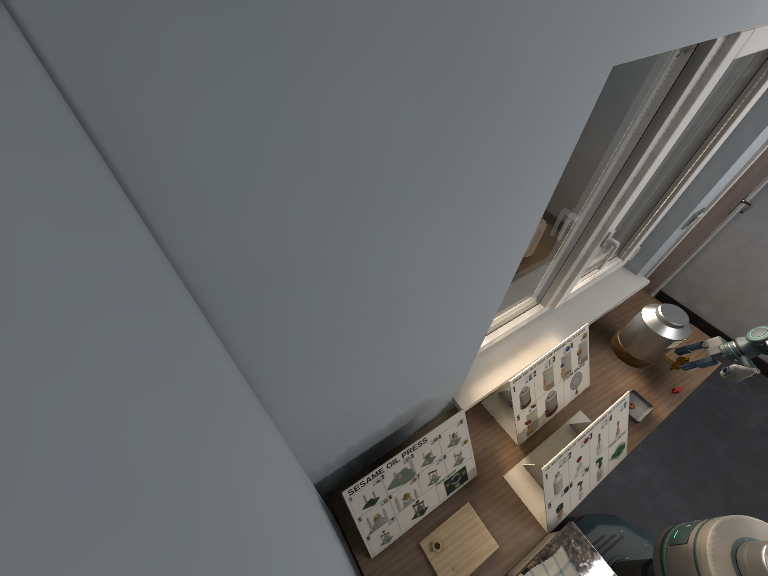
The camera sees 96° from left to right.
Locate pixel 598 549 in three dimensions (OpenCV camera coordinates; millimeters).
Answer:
(983, 1198, 1575)

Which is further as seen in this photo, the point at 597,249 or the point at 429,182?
the point at 597,249

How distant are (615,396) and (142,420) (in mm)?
1656

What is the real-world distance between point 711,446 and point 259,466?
9.414ft

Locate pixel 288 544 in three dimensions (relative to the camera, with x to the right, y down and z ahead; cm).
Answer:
(-6.6, 17.7, 23.7)

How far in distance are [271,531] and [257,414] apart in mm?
237

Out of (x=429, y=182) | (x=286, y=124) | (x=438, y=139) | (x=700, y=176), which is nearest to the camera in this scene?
(x=286, y=124)

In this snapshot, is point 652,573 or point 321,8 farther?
point 652,573

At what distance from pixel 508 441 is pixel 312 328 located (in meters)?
1.07

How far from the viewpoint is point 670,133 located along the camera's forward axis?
90.3 cm

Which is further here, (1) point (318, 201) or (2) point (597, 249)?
(2) point (597, 249)

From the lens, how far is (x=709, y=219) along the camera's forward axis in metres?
1.78

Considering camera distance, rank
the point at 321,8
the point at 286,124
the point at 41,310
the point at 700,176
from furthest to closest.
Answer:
1. the point at 700,176
2. the point at 286,124
3. the point at 321,8
4. the point at 41,310

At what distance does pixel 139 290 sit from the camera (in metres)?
0.17

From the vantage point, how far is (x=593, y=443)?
1067mm

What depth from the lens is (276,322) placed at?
430 millimetres

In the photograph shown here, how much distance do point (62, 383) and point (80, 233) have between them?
77 mm

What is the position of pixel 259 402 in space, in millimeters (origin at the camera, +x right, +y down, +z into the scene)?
(-192, 176, 529)

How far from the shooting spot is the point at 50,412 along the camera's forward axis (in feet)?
0.22

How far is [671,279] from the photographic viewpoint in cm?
266.0

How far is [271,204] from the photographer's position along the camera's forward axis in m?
0.31

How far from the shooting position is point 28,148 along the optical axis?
0.376 ft

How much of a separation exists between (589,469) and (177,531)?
1335mm
